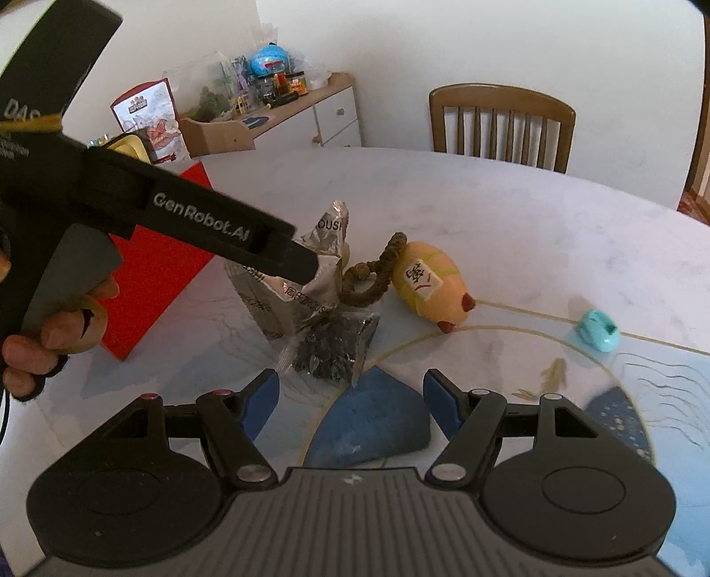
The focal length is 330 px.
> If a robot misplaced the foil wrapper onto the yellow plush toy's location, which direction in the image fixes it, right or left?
left
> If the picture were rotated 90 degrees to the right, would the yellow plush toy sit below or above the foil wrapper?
below
